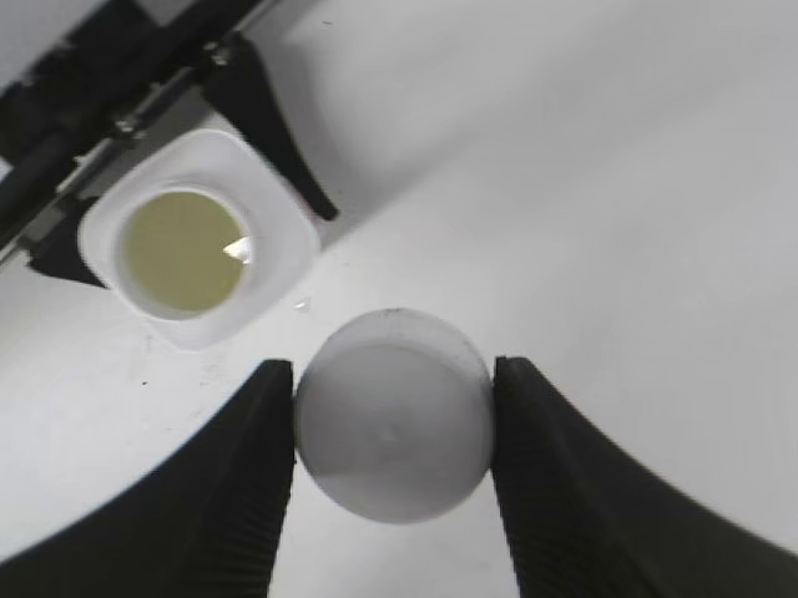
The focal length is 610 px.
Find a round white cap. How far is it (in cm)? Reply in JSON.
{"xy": [393, 431], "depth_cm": 11.1}
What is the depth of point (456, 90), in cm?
26.6
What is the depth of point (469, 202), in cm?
27.6
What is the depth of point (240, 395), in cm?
10.0
